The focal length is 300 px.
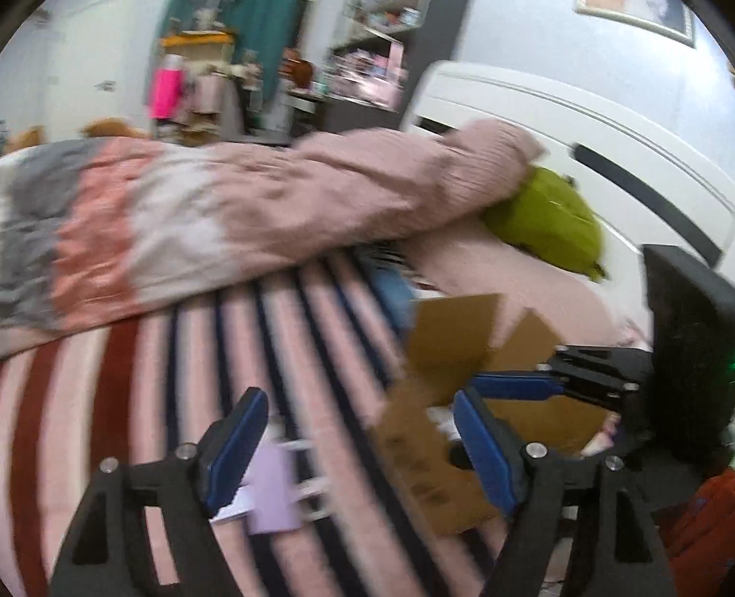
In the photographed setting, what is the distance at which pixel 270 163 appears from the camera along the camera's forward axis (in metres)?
0.53

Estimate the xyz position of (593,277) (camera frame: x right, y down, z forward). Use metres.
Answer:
(0.536, -0.056, 0.557)

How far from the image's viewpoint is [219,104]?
5.698ft

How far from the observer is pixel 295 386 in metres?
0.35

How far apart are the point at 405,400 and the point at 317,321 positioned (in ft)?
0.76

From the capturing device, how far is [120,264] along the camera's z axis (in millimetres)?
322

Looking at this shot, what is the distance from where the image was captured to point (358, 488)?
10.38 inches

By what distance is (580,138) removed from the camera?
0.60 meters

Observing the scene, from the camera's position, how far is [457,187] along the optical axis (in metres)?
0.55

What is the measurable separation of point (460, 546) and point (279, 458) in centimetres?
21.5

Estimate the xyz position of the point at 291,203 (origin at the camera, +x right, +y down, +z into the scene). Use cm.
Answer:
(-12.2, -15.3, 45.3)

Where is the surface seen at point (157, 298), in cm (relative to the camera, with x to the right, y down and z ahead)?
(-30.9, -0.4, 36.1)

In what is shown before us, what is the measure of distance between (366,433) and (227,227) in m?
0.35

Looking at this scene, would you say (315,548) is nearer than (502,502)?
No

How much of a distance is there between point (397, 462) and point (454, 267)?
39.6cm

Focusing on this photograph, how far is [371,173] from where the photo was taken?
48.8 centimetres

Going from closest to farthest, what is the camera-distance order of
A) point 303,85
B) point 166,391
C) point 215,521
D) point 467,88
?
point 215,521
point 166,391
point 467,88
point 303,85

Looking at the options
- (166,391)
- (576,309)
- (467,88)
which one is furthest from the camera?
(467,88)

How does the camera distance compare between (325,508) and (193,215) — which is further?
(193,215)

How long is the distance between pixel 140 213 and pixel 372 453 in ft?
1.56

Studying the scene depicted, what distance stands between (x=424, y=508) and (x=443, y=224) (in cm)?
55.2

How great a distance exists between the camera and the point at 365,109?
1.21 metres

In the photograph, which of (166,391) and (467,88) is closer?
(166,391)
